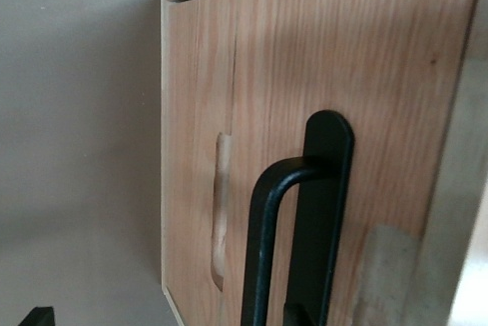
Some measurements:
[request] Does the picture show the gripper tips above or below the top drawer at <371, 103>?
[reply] Below.
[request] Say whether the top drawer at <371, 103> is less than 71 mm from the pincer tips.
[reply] No.
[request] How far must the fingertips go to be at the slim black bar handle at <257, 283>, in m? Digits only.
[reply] 0.041
